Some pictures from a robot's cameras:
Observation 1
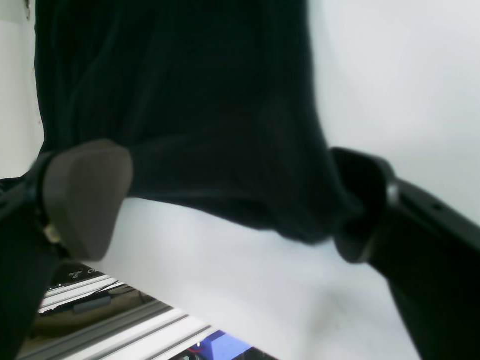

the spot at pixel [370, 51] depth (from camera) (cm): 11.6
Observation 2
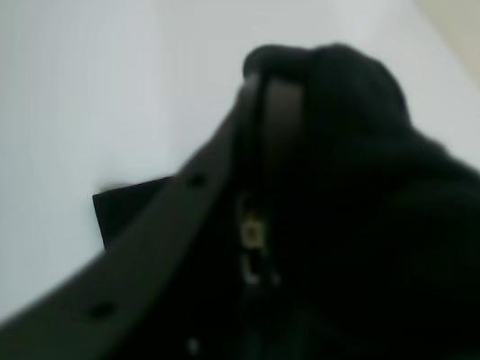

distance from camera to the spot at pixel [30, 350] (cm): 5.7
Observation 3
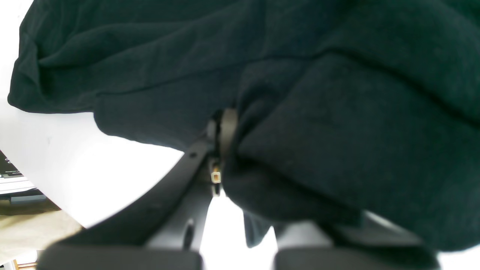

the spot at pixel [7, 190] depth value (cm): 67.0
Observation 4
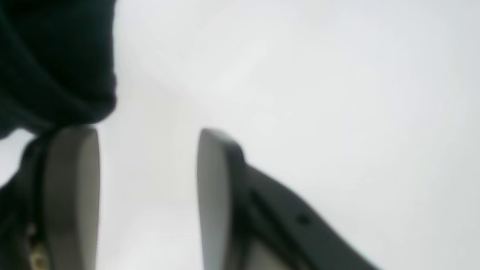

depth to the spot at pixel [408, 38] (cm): 13.1
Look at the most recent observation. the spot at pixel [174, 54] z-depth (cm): 13.1
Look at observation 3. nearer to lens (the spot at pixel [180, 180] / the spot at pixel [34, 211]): spot at pixel [180, 180]
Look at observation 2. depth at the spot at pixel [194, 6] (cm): 51.8
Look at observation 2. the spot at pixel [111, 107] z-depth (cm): 49.9
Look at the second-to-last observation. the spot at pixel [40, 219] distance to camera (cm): 71.0
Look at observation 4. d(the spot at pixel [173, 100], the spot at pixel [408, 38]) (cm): 6.8
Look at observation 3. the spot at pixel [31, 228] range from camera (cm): 69.1
